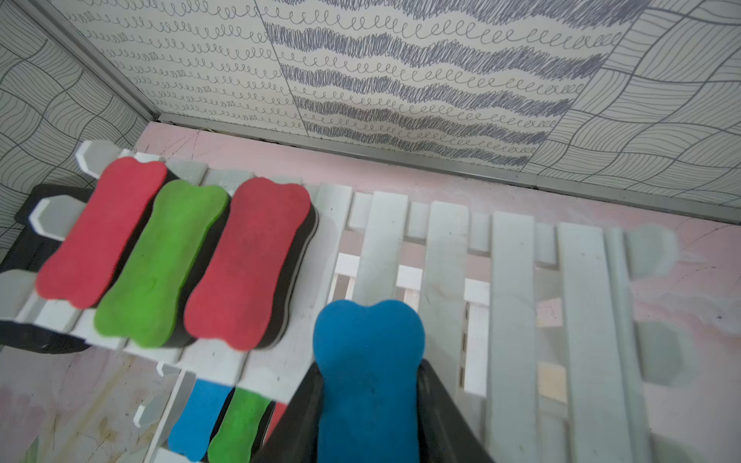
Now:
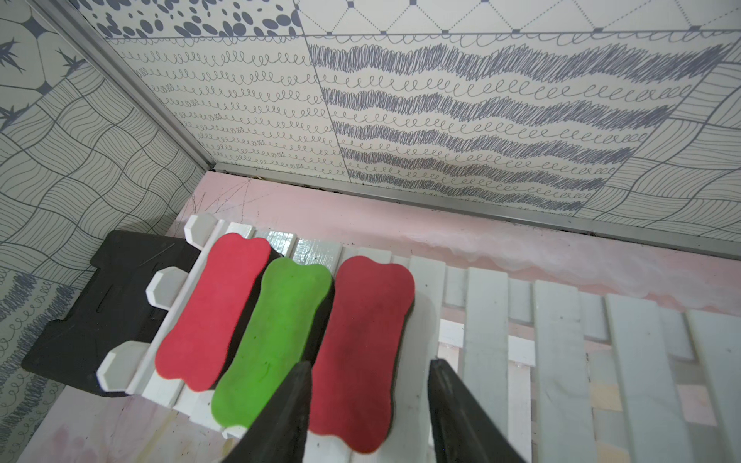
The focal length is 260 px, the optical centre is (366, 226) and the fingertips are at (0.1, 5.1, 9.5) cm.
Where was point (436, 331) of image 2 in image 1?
[335, 250]
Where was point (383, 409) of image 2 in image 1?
[264, 311]
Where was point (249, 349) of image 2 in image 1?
[135, 266]
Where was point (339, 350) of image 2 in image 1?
[229, 263]
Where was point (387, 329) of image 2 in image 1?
[278, 242]
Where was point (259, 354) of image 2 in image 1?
[146, 270]
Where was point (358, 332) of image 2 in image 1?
[249, 246]
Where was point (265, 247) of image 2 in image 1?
[161, 170]
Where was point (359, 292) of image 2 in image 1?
[254, 210]
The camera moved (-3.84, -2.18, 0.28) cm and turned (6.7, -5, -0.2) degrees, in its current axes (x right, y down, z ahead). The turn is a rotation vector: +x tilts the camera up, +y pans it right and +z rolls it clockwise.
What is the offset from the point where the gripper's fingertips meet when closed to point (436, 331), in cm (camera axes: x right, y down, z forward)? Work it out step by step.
In image 1: (335, 250)
Lens distortion: small
Corrected for the turn = (335, 250) rotated by (-6.7, 5, 0.2) degrees = (357, 281)
Shift in x = 357 - 436 = -79 px
Pixels from centre = 357 - 366 = -9 px
Depth = (focal length * move right - pixels from centre * move ahead) / shift = (260 * (-3.84) - (-9) * 0.28) / (-79) = (-998.4 - (-2.52)) / (-79) = -995.88 / (-79) = 12.6 cm
Right of the camera ~ 3.4 cm
Down from the camera ~ 4.7 cm
Offset = (right, down, depth) - fingertips = (3.4, 4.7, 12.6) - (0.1, 5.1, 9.5) = (3.3, -0.4, 3.1) cm
Between the fingers? no
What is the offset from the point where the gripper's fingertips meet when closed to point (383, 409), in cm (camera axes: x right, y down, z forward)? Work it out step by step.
In image 1: (264, 311)
Lens distortion: small
Corrected for the turn = (264, 311) rotated by (-6.7, 5, 0.2) degrees = (285, 343)
Shift in x = 285 - 383 = -98 px
Pixels from centre = 285 - 366 = -81 px
Depth = (focal length * move right - pixels from centre * move ahead) / shift = (260 * (-3.84) - (-81) * 0.28) / (-98) = (-998.4 - (-22.68)) / (-98) = -975.72 / (-98) = 10.0 cm
Right of the camera ~ 0.6 cm
Down from the camera ~ 6.5 cm
Offset = (right, down, depth) - fingertips = (0.6, 6.5, 10.0) - (0.1, 5.1, 9.5) = (0.5, 1.4, 0.5) cm
Between the fingers? maybe
